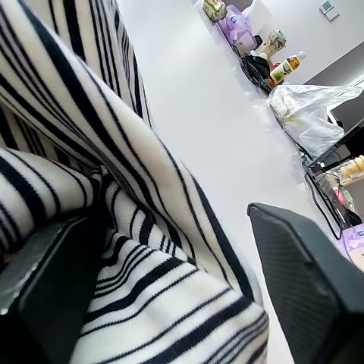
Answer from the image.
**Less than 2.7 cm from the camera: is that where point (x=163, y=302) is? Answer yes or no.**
No.

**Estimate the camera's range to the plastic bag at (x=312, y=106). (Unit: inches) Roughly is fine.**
It's about 28 in away.

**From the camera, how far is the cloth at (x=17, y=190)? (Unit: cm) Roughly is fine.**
6 cm from the camera.

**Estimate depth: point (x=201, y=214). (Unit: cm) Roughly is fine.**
I'd say 8 cm.

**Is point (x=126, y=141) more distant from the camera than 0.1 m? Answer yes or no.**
No.

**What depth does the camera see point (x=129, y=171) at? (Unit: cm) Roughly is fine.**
I'd estimate 8 cm.

